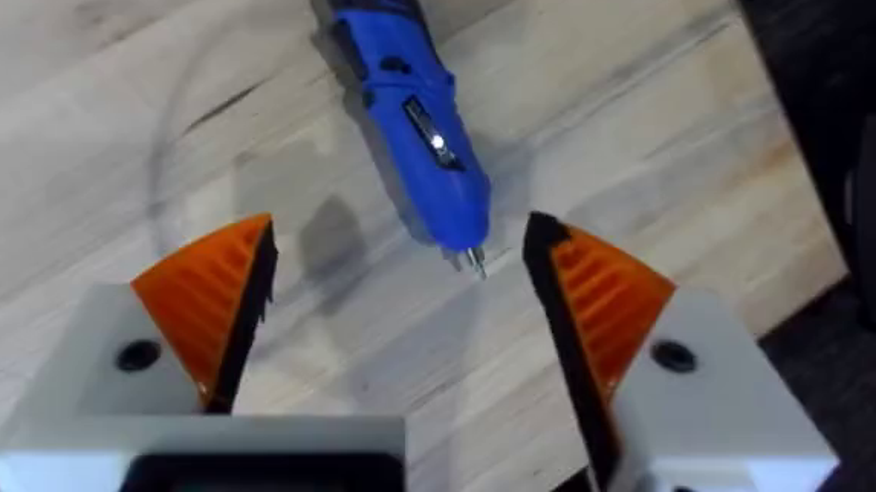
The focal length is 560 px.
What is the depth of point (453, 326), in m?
0.371
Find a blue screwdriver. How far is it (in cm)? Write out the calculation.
Pixel: (378, 31)
Edge pixels: (373, 118), (453, 79)
Apparent size = sqrt((453 - 373)**2 + (118 - 79)**2) = 89 px
Actual size ~ 5.0 cm
Depth = focal length * actual size / apparent size = 560 * 5.0 / 89 = 31.5 cm
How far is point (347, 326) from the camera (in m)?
0.355
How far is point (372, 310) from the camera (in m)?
0.357
